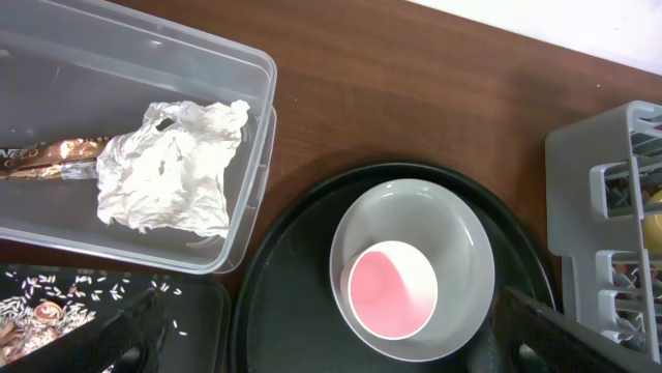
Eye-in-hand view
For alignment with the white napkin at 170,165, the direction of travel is left.
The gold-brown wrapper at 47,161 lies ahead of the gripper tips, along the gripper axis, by 8 inches.
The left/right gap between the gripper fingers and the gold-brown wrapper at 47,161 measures 10 inches to the left.
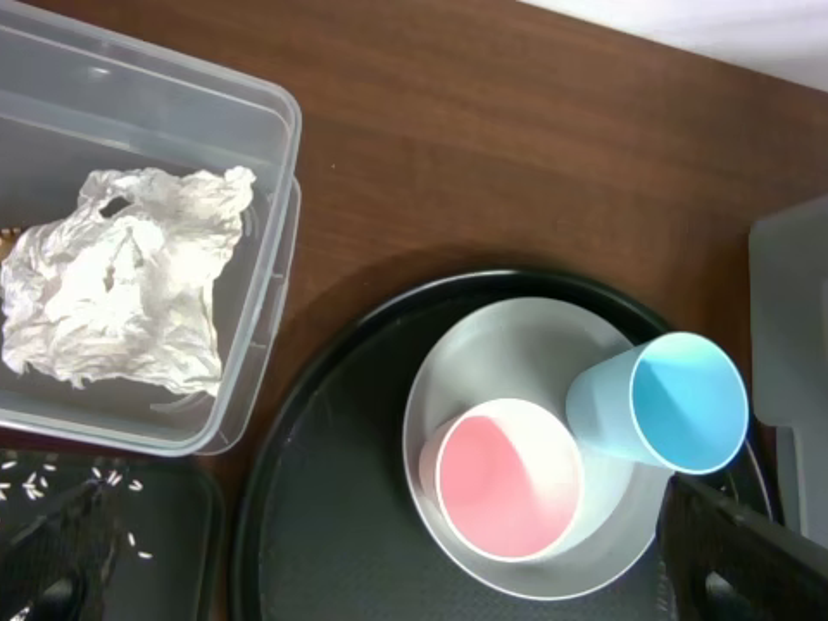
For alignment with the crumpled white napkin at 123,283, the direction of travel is left.
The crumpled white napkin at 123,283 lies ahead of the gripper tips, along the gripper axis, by 8 inches.
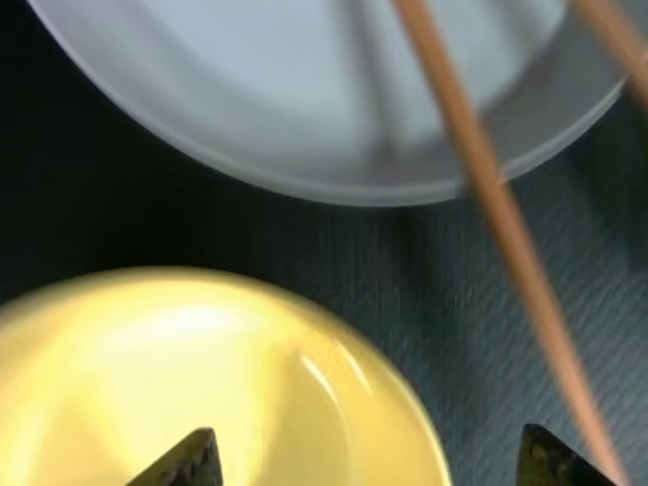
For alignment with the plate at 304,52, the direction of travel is left.
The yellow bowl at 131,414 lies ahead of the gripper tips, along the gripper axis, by 2 inches.
